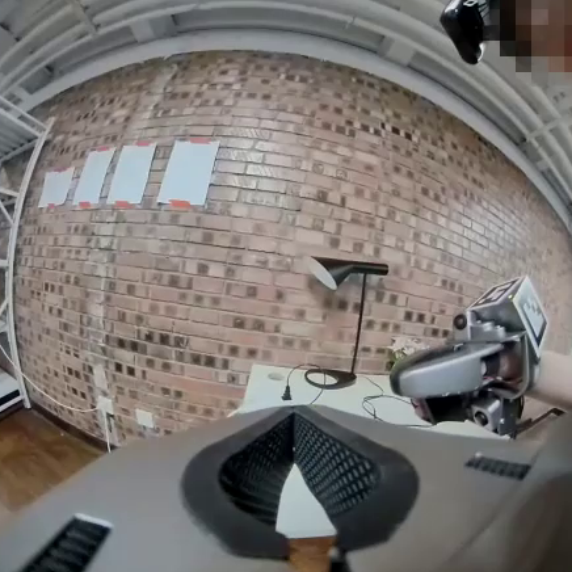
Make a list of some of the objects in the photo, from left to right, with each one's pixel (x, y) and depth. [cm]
1. white paper sheet: [131, 173]; 63.6 cm
2. white wall socket: [144, 419]; 74.8 cm
3. white paper sheet: [186, 179]; 66.8 cm
4. black desk lamp: [332, 273]; 60.7 cm

